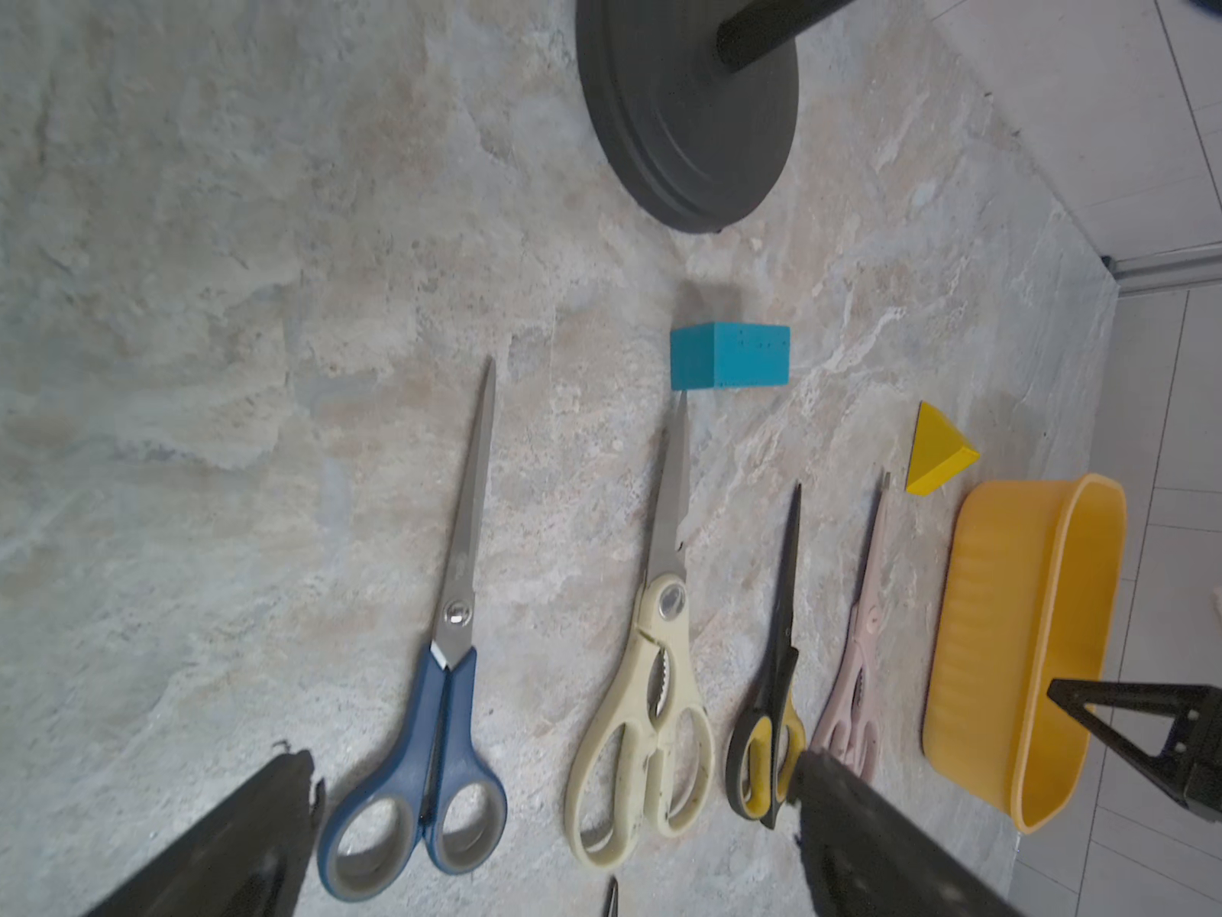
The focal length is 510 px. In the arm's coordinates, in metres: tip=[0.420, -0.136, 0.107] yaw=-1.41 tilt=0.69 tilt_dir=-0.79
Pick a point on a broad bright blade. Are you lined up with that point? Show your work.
Broad bright blade: pixel (458, 590)
Going straight down, the gripper lands at: (406, 619)
Gap right in the picture ≈ 0.016 m
Gap up in the picture ≈ 0.007 m
Picture right, in the arm's axes = (cos(yaw), sin(yaw)) = (cos(-1.41), sin(-1.41)) = (0.160, -0.987)
Picture up, in the arm's axes = (-sin(yaw), cos(yaw)) = (0.987, 0.160)
Move = gap right × picture right + gap up × picture up = 0.016 × (0.160, -0.987) + 0.007 × (0.987, 0.160) = (0.009, -0.015) m
Target = tip + move = (0.420, -0.136) + (0.009, -0.015) = (0.429, -0.151) m
Length of the move = √(0.009² + (-0.015)²) = 0.017 m
Lined up (within 0.02 m)? 0.017 < 0.02, so yes
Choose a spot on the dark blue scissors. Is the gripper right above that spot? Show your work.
Dark blue scissors: pixel (433, 766)
Going straight down, the gripper lands at: (406, 619)
Gap right in the picture ≈ 0.007 m
Gap up in the picture ≈ -0.050 m
Picture right, in the arm's axes = (cos(yaw), sin(yaw)) = (cos(-1.41), sin(-1.41)) = (0.160, -0.987)
Picture up, in the arm's axes = (-sin(yaw), cos(yaw)) = (0.987, 0.160)
Move = gap right × picture right + gap up × picture up = 0.007 × (0.160, -0.987) + (-0.050) × (0.987, 0.160) = (-0.048, -0.015) m
Target = tip + move = (0.420, -0.136) + (-0.048, -0.015) = (0.372, -0.151) m
Length of the move = √((-0.048)² + (-0.015)²) = 0.050 m
Lined up (within 0.02 m)? 0.050 ≥ 0.02, so no
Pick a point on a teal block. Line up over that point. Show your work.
Teal block: pixel (723, 354)
Going straight down, the gripper lands at: (406, 619)
Gap right in the picture ≈ 0.121 m
Gap up in the picture ≈ 0.087 m
Picture right, in the arm's axes = (cos(yaw), sin(yaw)) = (cos(-1.41), sin(-1.41)) = (0.160, -0.987)
Picture up, in the arm's axes = (-sin(yaw), cos(yaw)) = (0.987, 0.160)
Move = gap right × picture right + gap up × picture up = 0.121 × (0.160, -0.987) + 0.087 × (0.987, 0.160) = (0.105, -0.106) m
Target = tip + move = (0.420, -0.136) + (0.105, -0.106) = (0.525, -0.242) m
Length of the move = √(0.105² + (-0.106)²) = 0.149 m
Lined up already (within 0.02 m)? 0.149 ≥ 0.02, so no
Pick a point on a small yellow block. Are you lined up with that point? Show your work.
Small yellow block: pixel (942, 456)
Going straight down, the gripper lands at: (406, 619)
Gap right in the picture ≈ 0.347 m
Gap up in the picture ≈ 0.041 m
Picture right, in the arm's axes = (cos(yaw), sin(yaw)) = (cos(-1.41), sin(-1.41)) = (0.160, -0.987)
Picture up, in the arm's axes = (-sin(yaw), cos(yaw)) = (0.987, 0.160)
Move = gap right × picture right + gap up × picture up = 0.347 × (0.160, -0.987) + 0.041 × (0.987, 0.160) = (0.096, -0.336) m
Target = tip + move = (0.420, -0.136) + (0.096, -0.336) = (0.516, -0.472) m
Length of the move = √(0.096² + (-0.336)²) = 0.349 m
Lined up (within 0.02 m)? 0.349 ≥ 0.02, so no
